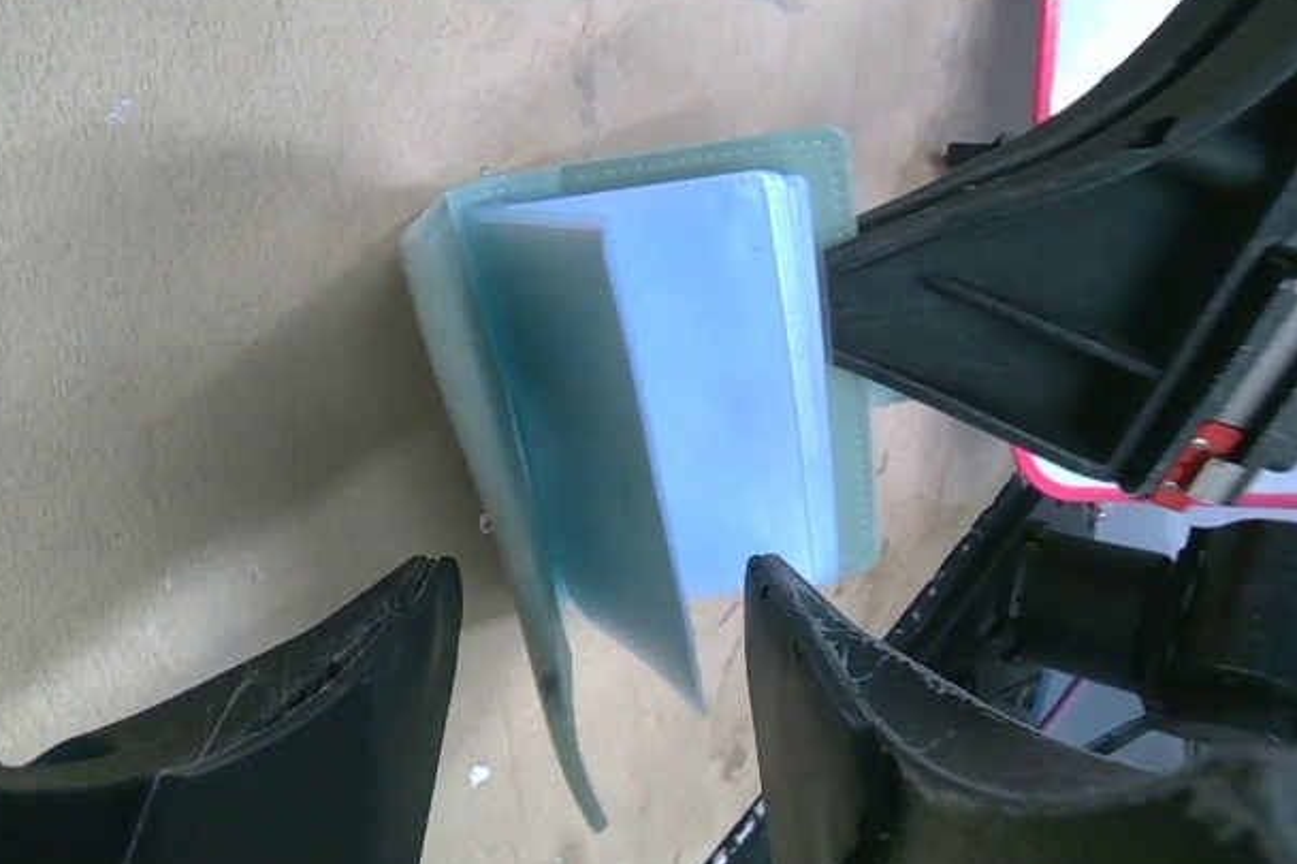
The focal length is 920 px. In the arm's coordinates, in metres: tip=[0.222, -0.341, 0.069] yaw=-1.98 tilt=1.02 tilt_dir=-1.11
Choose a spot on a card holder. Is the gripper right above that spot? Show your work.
Card holder: pixel (668, 374)
Spot straight below the gripper: (394, 516)
Error right in the picture ~ 0.027 m
Error up in the picture ~ 0.030 m
Picture right, in the arm's axes = (cos(yaw), sin(yaw)) = (cos(-1.98), sin(-1.98)) = (-0.398, -0.917)
Picture up, in the arm's axes = (-sin(yaw), cos(yaw)) = (0.917, -0.398)
Move = error right * picture right + error up * picture up = 0.027 * (-0.398, -0.917) + 0.030 * (0.917, -0.398) = (0.017, -0.037) m
Goal = tip + move = (0.222, -0.341) + (0.017, -0.037) = (0.239, -0.378) m
Length of the move = sqrt(0.017**2 + (-0.037)**2) = 0.041 m
Lined up (within 0.02 m)? 0.041 >= 0.02, so no
